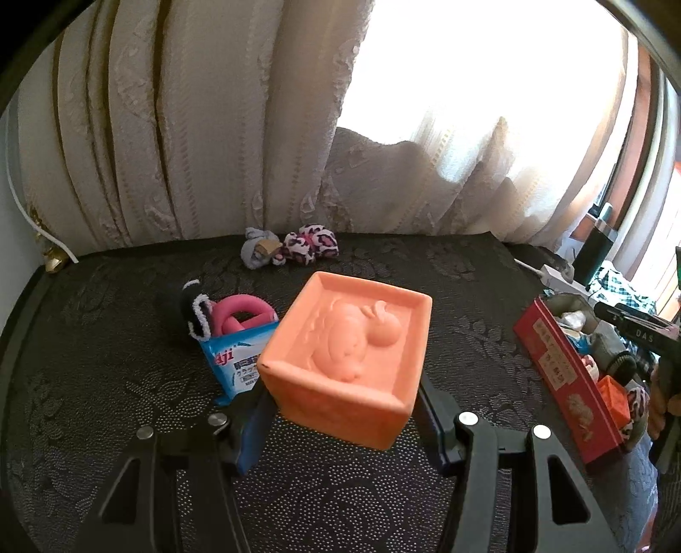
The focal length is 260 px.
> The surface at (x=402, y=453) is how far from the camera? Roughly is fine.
Approximately 168 mm.
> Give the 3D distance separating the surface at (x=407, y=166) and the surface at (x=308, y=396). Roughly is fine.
Approximately 351 mm.
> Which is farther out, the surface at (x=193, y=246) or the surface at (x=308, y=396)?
The surface at (x=193, y=246).
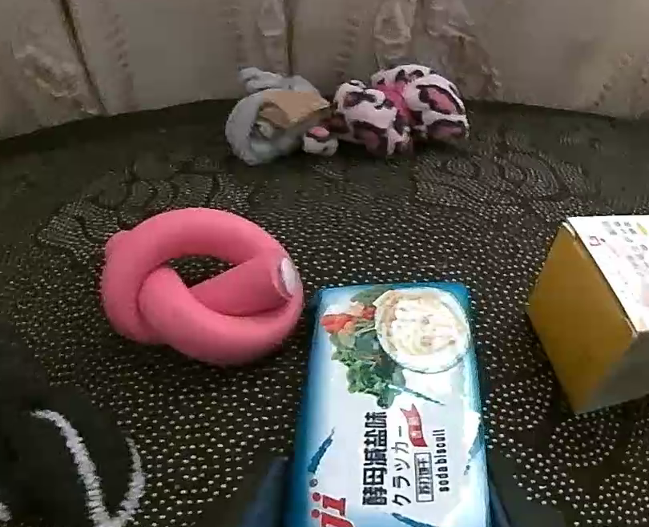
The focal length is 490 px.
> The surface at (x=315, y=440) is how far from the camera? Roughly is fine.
Approximately 108 mm.
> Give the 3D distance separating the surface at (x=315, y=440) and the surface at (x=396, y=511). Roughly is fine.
Approximately 25 mm.
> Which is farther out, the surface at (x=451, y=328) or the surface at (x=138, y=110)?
The surface at (x=138, y=110).
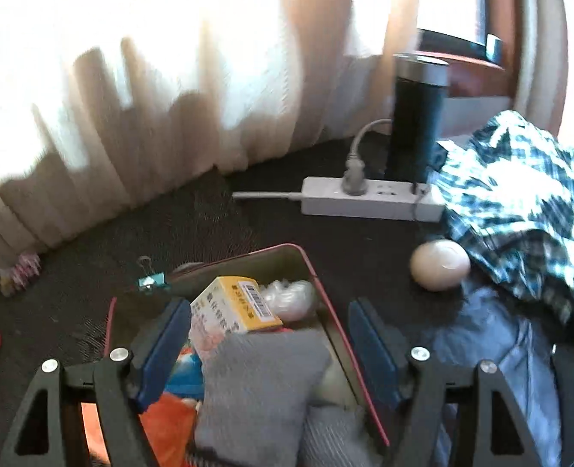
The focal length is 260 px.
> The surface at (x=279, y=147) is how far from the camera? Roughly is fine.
Approximately 390 mm.
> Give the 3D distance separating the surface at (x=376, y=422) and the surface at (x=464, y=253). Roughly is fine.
Approximately 192 mm.
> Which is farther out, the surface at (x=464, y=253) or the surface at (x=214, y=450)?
The surface at (x=464, y=253).
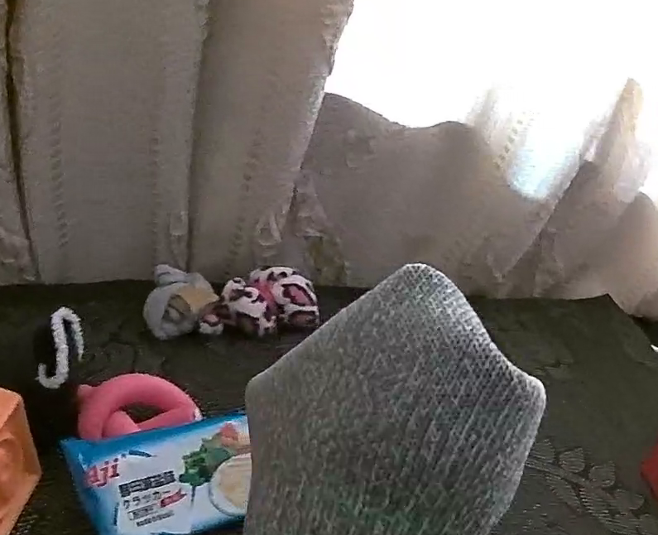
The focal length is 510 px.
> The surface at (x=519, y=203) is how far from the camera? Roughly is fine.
Approximately 400 mm.
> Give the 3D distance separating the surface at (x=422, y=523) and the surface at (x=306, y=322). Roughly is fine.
Approximately 274 mm.
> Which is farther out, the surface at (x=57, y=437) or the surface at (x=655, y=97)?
The surface at (x=655, y=97).
